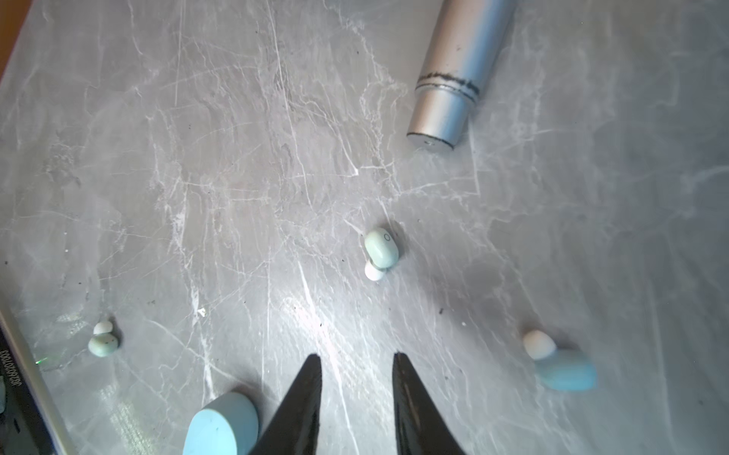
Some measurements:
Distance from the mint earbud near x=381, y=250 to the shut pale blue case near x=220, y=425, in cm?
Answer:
13.8
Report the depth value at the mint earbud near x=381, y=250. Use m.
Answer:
0.139
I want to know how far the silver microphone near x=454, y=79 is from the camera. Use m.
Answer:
0.114
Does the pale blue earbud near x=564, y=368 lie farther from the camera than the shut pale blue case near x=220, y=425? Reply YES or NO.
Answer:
NO
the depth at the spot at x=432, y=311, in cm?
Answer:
14.1
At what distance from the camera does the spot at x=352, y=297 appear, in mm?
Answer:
156
